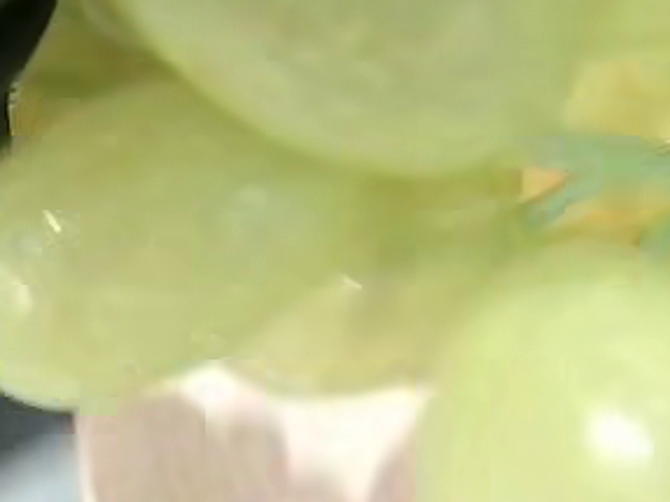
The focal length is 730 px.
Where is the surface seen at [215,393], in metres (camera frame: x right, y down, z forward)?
(-0.020, 0.023, 0.120)

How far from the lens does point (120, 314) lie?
2.60 inches

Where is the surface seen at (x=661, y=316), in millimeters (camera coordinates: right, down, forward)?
(31, 6, 78)

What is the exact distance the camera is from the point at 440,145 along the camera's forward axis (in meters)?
0.07

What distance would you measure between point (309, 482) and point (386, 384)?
2.01 inches

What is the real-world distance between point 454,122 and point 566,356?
0.03m

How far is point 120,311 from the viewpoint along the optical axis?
0.216ft

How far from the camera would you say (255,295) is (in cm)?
6.9

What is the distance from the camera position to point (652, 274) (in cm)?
8.0

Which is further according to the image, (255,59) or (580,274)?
(580,274)

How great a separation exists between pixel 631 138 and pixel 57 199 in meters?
0.06

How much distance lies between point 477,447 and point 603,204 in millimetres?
28

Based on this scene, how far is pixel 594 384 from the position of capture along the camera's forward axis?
0.249 ft

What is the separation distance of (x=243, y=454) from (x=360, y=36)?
86mm

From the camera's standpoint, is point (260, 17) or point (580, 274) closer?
point (260, 17)

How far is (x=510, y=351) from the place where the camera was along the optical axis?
0.08 meters

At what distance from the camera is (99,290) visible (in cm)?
6.4

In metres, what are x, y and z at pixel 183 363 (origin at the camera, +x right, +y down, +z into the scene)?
(-0.015, 0.011, 0.074)

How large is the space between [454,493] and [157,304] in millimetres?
38

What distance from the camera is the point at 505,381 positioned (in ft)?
0.26
